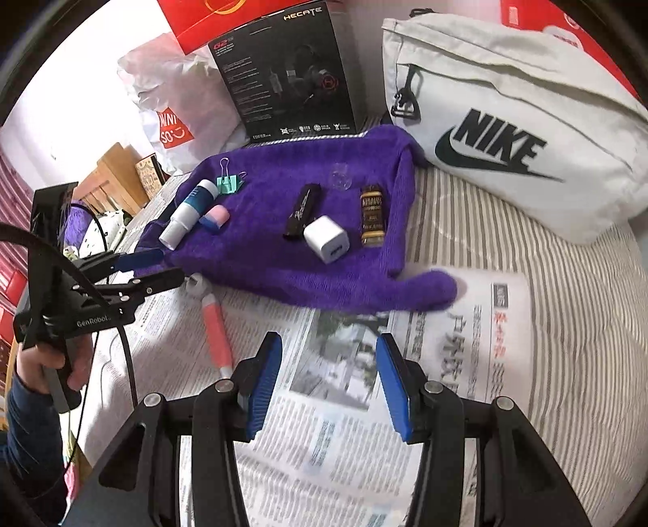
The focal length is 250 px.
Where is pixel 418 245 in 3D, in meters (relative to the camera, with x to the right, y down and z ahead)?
(0.080, -0.027, 0.215)

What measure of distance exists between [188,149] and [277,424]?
1.514ft

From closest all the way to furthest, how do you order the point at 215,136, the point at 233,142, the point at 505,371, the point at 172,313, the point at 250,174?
the point at 505,371 < the point at 172,313 < the point at 250,174 < the point at 215,136 < the point at 233,142

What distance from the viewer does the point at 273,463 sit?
13.7cm

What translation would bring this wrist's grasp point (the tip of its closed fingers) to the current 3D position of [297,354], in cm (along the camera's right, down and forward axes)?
(-2.6, 2.4, 5.7)

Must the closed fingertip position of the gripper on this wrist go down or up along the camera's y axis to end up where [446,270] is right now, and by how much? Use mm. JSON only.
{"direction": "up", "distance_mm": 41}

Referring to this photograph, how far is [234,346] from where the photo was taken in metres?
0.201

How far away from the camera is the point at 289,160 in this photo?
32.0cm

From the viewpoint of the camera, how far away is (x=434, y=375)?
0.152 metres

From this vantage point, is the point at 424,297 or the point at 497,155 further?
the point at 497,155

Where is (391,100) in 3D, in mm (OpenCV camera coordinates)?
(76, -216, 244)

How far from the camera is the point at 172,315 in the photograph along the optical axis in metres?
0.238

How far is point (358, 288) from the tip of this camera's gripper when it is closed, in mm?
47

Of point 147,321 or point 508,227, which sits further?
point 147,321

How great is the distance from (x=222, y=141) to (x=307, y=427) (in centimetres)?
47.4

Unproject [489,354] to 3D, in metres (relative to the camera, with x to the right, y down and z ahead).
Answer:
(0.114, 0.056, 0.145)

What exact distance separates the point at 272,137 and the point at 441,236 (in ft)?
1.165

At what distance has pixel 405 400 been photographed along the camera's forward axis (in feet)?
0.235

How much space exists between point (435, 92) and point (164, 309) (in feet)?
1.255

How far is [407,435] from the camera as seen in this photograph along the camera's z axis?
0.064 metres

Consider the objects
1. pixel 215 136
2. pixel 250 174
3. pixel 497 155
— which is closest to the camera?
pixel 497 155

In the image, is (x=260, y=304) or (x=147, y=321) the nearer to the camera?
(x=260, y=304)

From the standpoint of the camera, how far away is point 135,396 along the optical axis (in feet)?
0.580

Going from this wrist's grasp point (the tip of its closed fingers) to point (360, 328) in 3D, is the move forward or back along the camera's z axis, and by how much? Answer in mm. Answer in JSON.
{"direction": "forward", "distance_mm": 56}

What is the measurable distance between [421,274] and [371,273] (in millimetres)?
34

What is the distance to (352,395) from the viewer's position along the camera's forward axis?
15.9 cm

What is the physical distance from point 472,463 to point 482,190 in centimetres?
26.8
